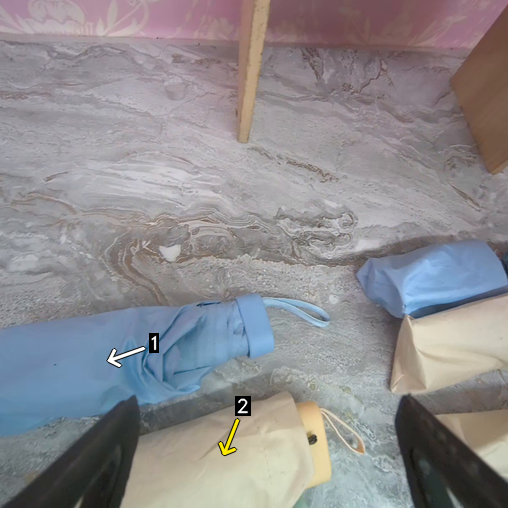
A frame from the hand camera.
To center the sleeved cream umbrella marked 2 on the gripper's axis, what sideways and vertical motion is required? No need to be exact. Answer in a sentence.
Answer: Move 3 cm to the left and 12 cm down to align with the sleeved cream umbrella marked 2.
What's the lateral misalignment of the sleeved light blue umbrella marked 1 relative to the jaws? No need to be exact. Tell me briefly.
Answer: From here, 11 cm to the left.
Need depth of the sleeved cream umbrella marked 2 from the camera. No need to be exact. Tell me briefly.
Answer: 20 cm, roughly.
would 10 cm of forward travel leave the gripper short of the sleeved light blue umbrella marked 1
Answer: no
